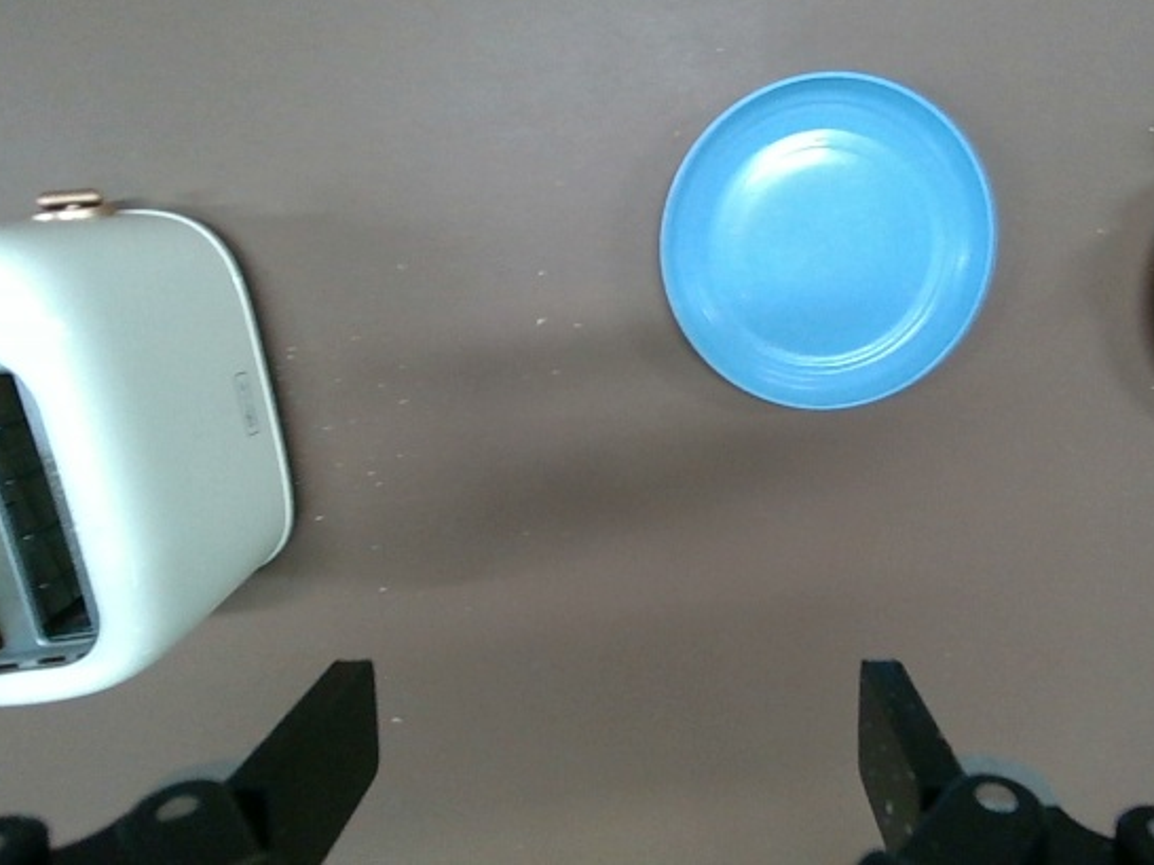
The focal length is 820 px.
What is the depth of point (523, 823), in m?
0.595
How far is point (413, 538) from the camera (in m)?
0.543
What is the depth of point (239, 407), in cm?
46.8
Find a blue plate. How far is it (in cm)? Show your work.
Location: (827, 225)
Edges: (827, 72), (827, 407)
Span in pixels = 407 - 72 = 335 px
Physical span ≈ 19.9 cm
Depth = focal length * physical span / span in pixels = 820 * 19.9 / 335 = 48.7 cm
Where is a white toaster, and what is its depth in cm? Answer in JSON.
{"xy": [142, 500], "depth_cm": 37.8}
